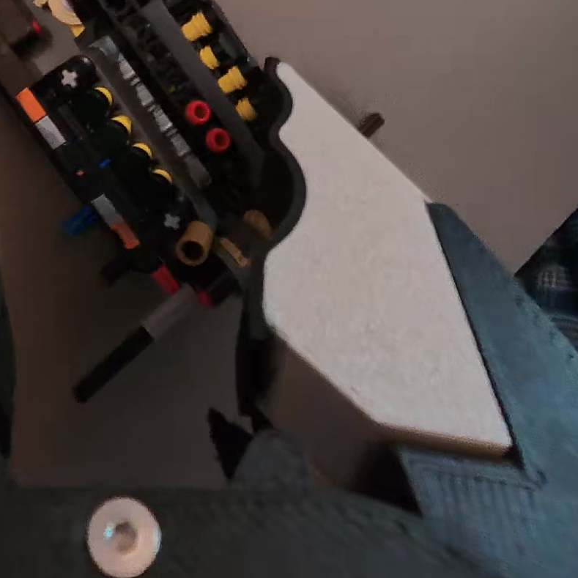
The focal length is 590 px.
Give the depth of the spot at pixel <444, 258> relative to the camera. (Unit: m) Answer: 0.091
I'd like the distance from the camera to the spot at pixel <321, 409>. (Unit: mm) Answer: 74
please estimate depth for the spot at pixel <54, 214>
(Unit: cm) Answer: 15.2
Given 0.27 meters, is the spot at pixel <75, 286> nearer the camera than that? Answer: yes
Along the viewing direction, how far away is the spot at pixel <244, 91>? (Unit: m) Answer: 0.145
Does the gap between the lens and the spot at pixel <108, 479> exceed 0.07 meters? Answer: yes
